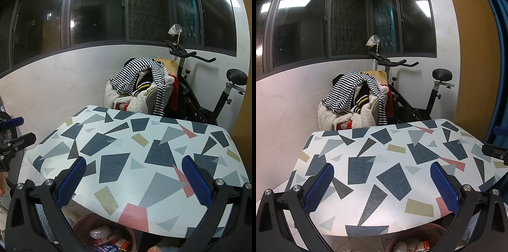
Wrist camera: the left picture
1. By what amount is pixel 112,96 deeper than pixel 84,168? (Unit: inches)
Approx. 38.9 inches
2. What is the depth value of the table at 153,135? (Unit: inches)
Approx. 21.2 inches
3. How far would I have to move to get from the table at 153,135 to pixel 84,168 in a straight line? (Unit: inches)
Approx. 18.1 inches
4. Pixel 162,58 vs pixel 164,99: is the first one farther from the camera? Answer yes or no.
Yes
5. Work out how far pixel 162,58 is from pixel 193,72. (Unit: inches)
Approx. 17.0 inches
